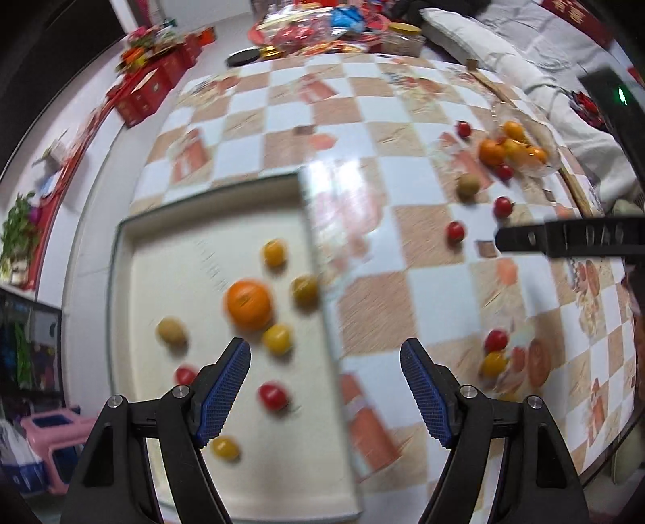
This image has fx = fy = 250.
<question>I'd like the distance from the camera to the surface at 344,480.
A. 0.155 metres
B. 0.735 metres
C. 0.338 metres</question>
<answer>A. 0.155 metres</answer>
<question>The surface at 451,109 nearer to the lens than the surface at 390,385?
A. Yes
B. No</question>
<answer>B. No</answer>
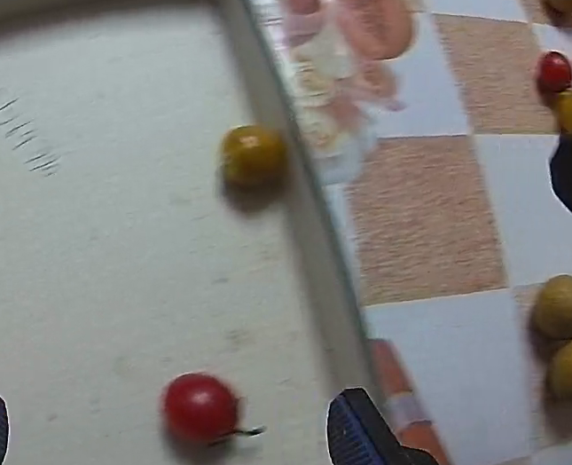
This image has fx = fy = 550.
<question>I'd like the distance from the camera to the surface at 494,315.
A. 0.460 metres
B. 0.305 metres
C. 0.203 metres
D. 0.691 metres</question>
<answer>C. 0.203 metres</answer>
